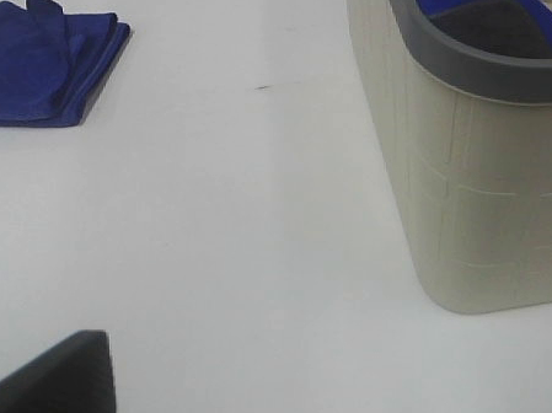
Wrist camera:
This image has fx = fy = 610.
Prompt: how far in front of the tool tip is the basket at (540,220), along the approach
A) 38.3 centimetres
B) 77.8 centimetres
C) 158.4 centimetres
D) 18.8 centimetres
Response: D)

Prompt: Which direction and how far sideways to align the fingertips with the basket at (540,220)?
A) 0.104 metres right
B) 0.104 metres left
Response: A)

